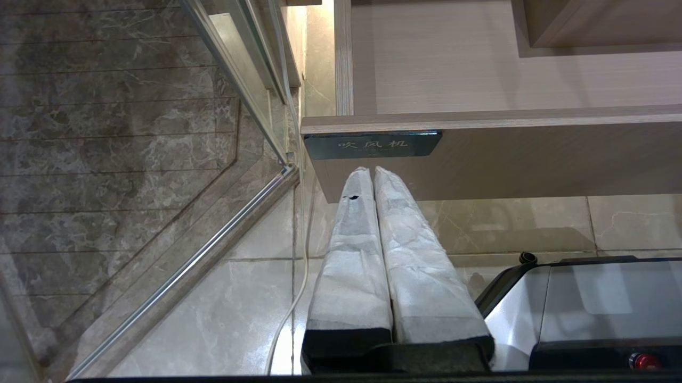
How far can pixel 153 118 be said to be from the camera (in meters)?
0.75

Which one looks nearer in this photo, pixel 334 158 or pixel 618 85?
pixel 334 158

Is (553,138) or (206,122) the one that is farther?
(206,122)

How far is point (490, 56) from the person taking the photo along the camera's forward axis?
484 mm

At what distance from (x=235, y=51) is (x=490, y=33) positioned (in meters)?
0.35

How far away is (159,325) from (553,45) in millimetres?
808

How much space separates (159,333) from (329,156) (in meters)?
0.59

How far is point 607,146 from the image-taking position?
0.28m

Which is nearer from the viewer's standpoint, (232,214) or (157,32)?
(232,214)

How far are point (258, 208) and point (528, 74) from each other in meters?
0.51

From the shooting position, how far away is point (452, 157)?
0.972 feet

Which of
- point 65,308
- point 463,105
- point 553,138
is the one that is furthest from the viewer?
point 65,308

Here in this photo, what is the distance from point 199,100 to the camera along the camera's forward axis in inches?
30.10

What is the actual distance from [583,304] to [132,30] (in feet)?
3.35

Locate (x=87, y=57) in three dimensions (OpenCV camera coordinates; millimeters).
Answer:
(-581, -322, 797)

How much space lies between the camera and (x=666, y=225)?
687mm

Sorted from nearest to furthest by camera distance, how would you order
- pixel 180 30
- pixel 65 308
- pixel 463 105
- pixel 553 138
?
pixel 553 138 < pixel 463 105 < pixel 65 308 < pixel 180 30

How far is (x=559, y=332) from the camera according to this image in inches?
16.53

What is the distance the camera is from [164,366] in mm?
650

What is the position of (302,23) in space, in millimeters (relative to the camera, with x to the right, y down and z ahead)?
(-86, -393, 785)

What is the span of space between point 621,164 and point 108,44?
0.99 m

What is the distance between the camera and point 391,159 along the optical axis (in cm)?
29.3

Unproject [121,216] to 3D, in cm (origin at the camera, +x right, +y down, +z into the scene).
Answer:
(-43.7, 3.9, 69.3)
